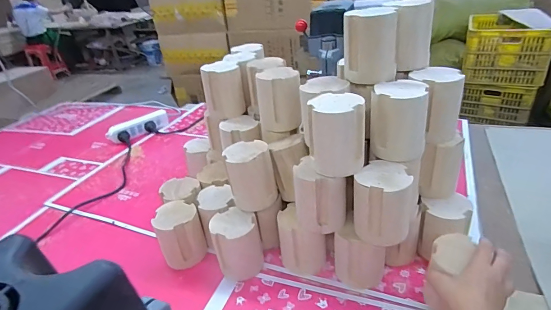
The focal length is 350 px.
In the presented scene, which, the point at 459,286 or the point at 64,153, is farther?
the point at 64,153

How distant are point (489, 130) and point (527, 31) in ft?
3.882

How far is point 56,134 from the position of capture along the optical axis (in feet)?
4.044

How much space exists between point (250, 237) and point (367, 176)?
0.215 m

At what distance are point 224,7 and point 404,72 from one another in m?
1.599

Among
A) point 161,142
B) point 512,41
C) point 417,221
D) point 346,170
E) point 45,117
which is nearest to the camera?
point 346,170

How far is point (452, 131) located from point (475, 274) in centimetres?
22.9

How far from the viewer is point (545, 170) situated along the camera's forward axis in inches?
29.46

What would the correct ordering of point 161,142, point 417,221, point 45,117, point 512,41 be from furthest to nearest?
point 512,41, point 45,117, point 161,142, point 417,221

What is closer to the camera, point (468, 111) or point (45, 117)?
point (45, 117)

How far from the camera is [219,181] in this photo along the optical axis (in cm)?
68.9

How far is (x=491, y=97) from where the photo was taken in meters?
2.023

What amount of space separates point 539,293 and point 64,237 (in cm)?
88.5

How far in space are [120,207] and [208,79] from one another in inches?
14.77

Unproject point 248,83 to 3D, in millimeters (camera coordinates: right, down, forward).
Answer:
(-55, -147, 705)

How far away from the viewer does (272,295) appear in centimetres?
56.4

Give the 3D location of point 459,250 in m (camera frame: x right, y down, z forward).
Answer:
(0.251, 0.130, 0.470)

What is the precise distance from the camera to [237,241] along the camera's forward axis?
0.557m

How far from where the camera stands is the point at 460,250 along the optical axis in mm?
469

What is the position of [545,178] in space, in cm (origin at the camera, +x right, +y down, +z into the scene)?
(56.8, 4.9, 72.7)

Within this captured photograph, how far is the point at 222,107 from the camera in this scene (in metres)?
0.704

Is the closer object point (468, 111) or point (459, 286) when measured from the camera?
point (459, 286)

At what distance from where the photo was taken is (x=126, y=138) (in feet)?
3.593
